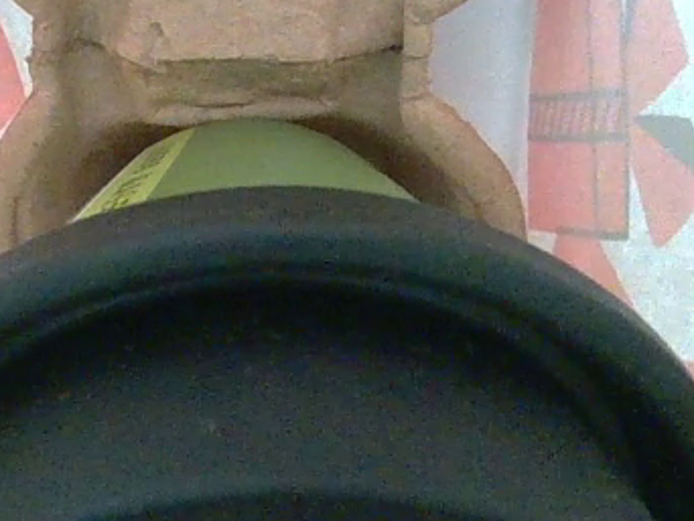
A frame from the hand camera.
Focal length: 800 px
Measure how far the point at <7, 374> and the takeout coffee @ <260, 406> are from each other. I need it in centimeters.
2.3 cm
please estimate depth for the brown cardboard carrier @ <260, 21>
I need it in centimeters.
12.9 cm
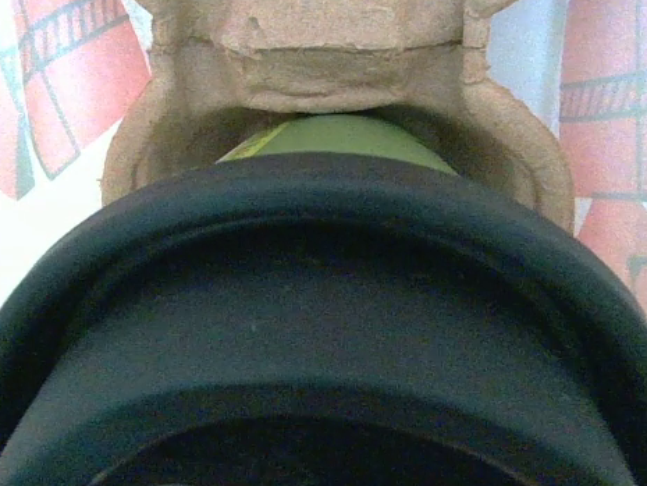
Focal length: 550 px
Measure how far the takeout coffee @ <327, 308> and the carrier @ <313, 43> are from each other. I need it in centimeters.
7.1 cm
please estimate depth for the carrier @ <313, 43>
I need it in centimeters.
10.8 cm
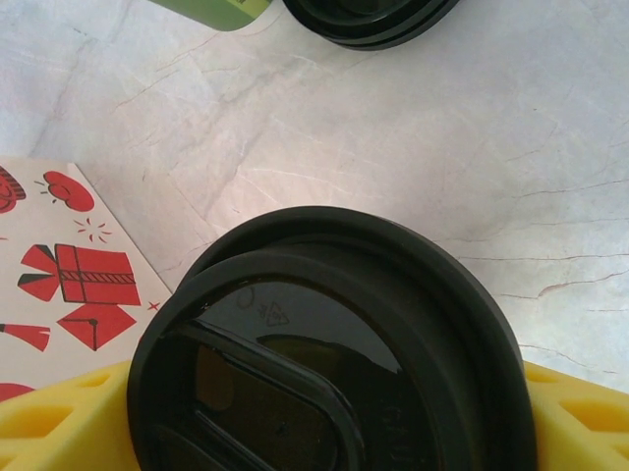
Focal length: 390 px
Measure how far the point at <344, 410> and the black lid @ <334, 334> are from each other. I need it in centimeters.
1.3 cm
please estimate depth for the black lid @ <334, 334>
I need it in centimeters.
6.8 cm
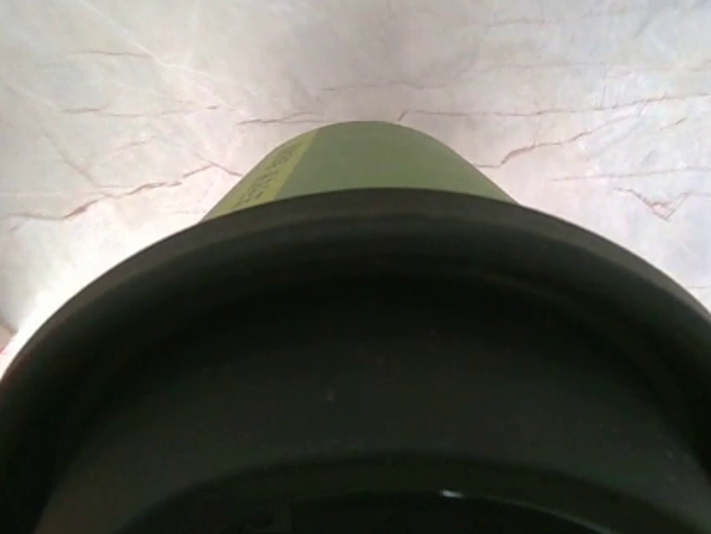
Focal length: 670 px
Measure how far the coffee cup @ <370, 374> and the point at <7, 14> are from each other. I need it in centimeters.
19.3 cm
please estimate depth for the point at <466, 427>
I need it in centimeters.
5.1 cm
